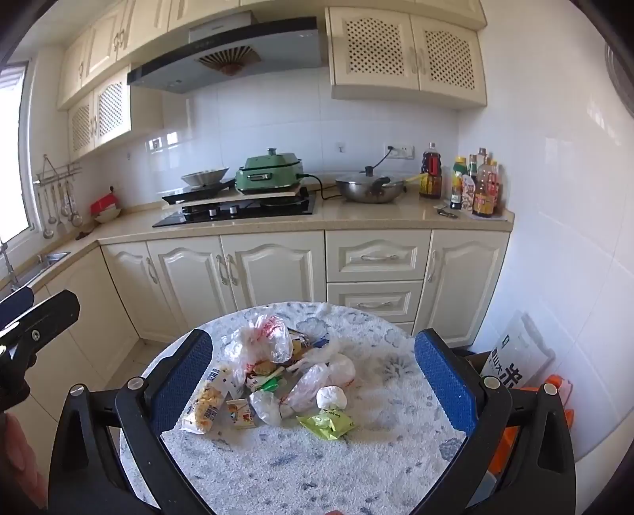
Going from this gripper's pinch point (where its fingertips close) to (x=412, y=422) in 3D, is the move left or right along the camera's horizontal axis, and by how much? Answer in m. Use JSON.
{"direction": "right", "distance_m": 0.144}

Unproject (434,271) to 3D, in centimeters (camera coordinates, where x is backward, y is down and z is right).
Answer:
(-88.7, 4.6, 49.4)

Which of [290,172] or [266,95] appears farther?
[266,95]

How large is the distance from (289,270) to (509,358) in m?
0.921

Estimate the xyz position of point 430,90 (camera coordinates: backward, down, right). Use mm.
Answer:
(-778, -737, 518)

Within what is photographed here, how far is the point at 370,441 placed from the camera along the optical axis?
0.254 metres

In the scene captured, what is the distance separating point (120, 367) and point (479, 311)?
2.056 meters

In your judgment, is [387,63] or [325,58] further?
[325,58]

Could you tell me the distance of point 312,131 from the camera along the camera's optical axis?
3.878 ft

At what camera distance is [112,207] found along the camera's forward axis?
1.300 meters

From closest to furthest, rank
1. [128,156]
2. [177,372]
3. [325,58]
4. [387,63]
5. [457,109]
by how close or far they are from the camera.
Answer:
[177,372]
[387,63]
[325,58]
[457,109]
[128,156]

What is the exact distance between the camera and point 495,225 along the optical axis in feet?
2.542

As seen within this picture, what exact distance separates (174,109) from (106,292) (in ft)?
3.827

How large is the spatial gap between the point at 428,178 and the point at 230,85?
1.191 meters

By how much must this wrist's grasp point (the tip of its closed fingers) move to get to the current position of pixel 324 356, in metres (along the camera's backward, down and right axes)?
(-0.218, 0.108, 0.019)

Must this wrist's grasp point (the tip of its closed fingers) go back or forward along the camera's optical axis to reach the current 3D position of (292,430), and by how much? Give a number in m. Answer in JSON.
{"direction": "forward", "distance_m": 0.152}

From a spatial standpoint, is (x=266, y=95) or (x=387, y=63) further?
(x=266, y=95)

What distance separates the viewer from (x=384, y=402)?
31.0cm

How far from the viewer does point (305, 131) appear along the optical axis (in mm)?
1184

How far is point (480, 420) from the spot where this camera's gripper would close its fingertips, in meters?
0.096

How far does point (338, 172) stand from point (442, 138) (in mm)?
657

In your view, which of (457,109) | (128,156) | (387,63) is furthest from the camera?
(128,156)

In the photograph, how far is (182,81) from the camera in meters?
0.901

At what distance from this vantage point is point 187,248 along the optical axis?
3.011ft

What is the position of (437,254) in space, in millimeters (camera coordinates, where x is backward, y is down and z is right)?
(-852, -21, 487)

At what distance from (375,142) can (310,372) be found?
1.221 meters

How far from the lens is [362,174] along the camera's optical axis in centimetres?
111.3
